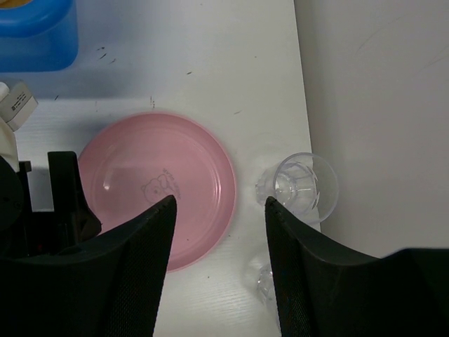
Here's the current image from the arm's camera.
Q1. To back away from the pink plate at pixel <150, 157>, should the gripper move toward the left or right side of the image?
A) right B) left
A1. A)

Q2. If a curtain were drawn across the photo starting from the left edge, would the pink plate at pixel <150, 157> be hidden before the centre is?
A) yes B) no
A2. A)

